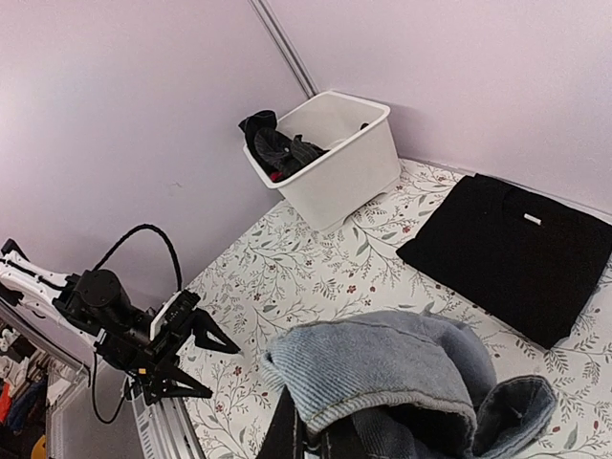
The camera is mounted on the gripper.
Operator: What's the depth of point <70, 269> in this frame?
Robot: about 0.673 m
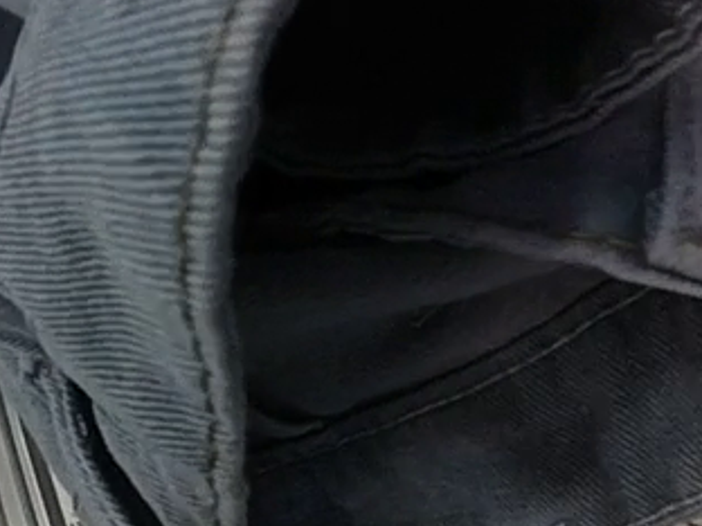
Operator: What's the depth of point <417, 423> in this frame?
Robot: about 0.145 m
